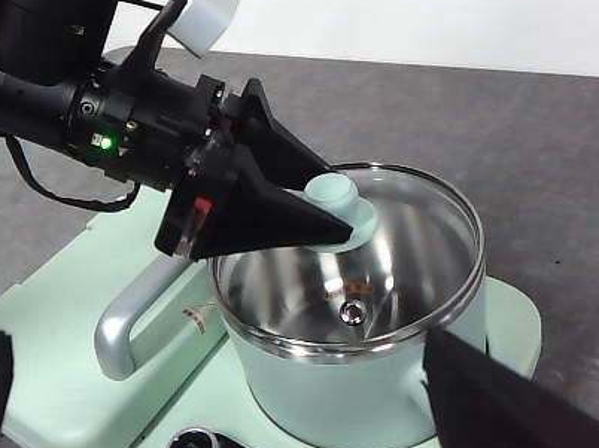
The separation between the fingertips and the lid at (347, 267) measures 30.3 cm.
